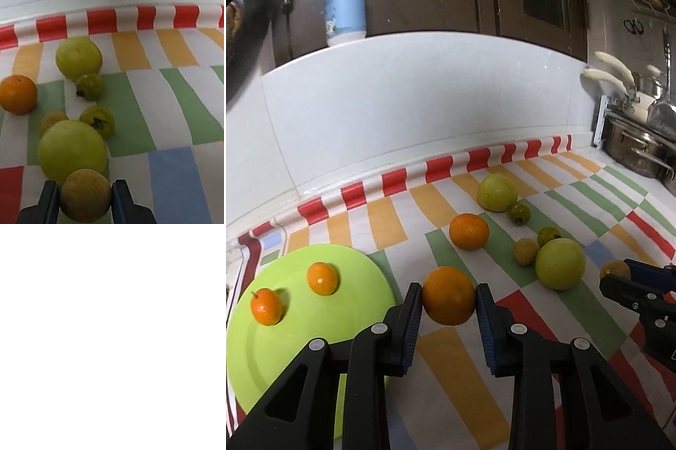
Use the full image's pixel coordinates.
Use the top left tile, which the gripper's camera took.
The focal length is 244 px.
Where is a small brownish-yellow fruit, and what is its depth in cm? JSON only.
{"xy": [85, 195], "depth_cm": 10.8}
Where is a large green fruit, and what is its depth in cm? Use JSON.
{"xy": [72, 150], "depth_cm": 15.6}
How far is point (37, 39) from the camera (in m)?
0.354
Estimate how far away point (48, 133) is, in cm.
16.8
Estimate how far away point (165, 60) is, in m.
0.284
